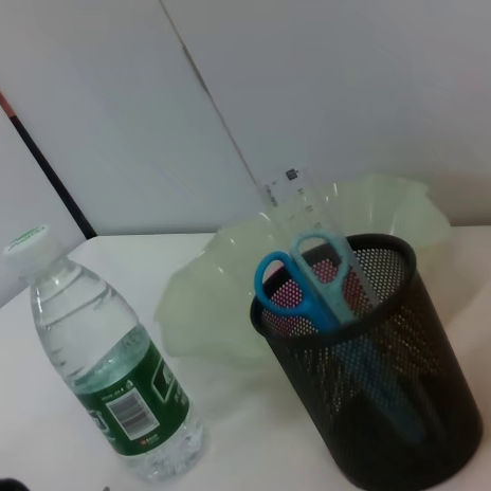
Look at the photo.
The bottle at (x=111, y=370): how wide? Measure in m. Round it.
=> That'd be about 0.06 m.
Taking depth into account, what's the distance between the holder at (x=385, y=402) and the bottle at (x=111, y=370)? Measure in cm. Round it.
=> Somewhere around 15 cm.
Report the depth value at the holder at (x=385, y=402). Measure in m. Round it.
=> Its depth is about 0.30 m.
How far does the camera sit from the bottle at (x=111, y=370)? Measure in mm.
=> The camera is 377 mm from the bottle at (x=111, y=370).
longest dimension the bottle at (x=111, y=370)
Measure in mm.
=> 181 mm or so.
